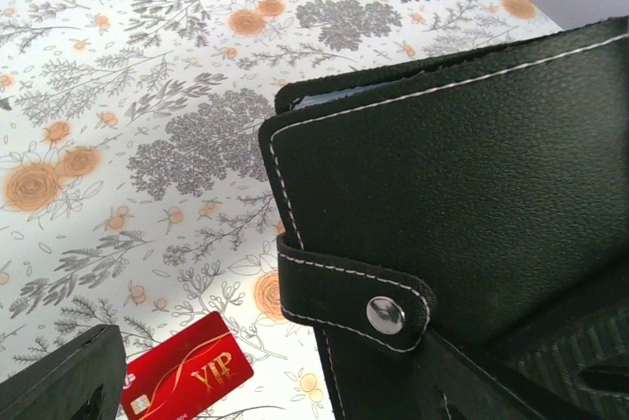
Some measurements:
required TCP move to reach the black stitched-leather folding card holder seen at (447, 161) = 3.6 cm to the right, 4.8 cm up, 0.2 cm forward
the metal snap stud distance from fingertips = 2.9 cm
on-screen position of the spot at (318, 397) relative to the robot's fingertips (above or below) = below
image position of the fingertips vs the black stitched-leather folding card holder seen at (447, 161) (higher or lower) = lower
